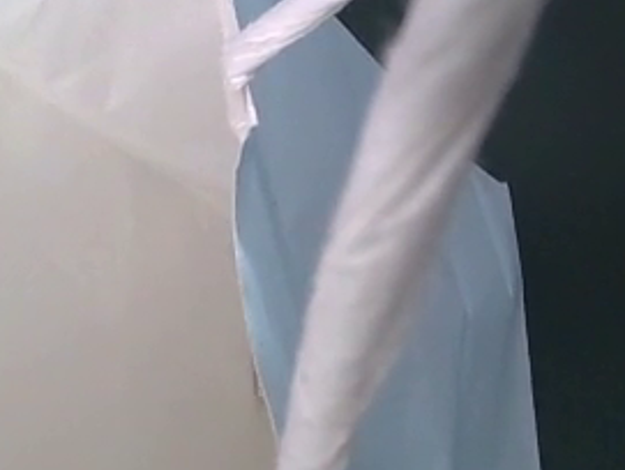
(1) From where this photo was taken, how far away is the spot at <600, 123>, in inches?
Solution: 16.5 inches
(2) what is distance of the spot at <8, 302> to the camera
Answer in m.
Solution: 0.252 meters
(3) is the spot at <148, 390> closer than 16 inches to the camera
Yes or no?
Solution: Yes
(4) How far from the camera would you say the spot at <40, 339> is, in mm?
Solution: 250 millimeters
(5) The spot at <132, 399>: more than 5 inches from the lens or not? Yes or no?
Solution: Yes
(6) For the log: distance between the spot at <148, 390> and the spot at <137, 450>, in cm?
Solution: 1.6 centimeters
